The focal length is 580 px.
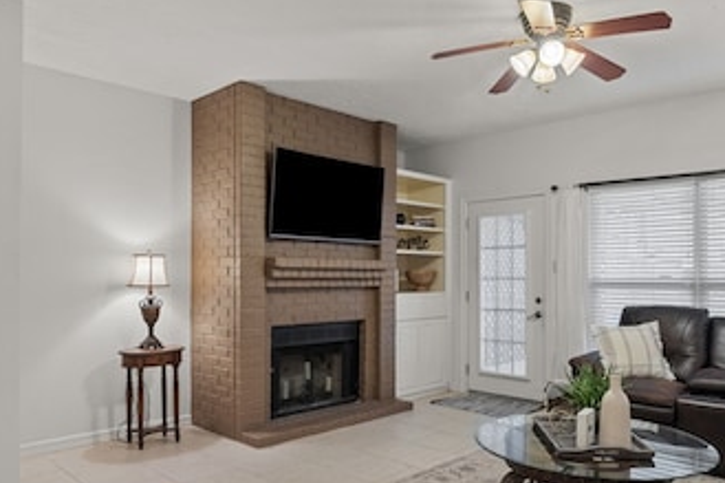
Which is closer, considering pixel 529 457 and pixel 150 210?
pixel 529 457

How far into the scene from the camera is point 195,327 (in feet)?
16.0

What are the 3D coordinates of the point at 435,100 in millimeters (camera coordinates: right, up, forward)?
(634, 1162, 4959)

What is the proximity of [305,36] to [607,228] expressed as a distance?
125 inches

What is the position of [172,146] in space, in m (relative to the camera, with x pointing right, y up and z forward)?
(-1.53, 0.75, 4.99)

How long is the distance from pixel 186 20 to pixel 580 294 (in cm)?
390

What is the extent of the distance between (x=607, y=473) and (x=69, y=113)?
4234 mm

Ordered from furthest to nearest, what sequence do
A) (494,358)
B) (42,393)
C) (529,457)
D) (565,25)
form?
1. (494,358)
2. (42,393)
3. (565,25)
4. (529,457)

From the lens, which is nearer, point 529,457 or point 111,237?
point 529,457

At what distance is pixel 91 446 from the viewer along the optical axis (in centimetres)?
431

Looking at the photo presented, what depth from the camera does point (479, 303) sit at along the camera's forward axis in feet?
20.1

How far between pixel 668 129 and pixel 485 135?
1.85 meters

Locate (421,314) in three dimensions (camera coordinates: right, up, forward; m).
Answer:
(0.65, -0.79, 6.07)

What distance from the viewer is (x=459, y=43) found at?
12.3 ft

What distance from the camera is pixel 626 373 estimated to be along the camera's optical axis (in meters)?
4.07

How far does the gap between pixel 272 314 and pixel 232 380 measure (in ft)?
1.96

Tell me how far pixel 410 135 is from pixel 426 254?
127 cm

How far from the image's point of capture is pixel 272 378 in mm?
4757

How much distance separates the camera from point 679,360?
4.12 m

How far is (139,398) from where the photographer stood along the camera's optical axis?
4.25m

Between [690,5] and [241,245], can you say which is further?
[241,245]

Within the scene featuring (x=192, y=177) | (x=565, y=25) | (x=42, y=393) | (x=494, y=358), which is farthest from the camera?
(x=494, y=358)

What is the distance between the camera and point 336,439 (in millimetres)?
4352
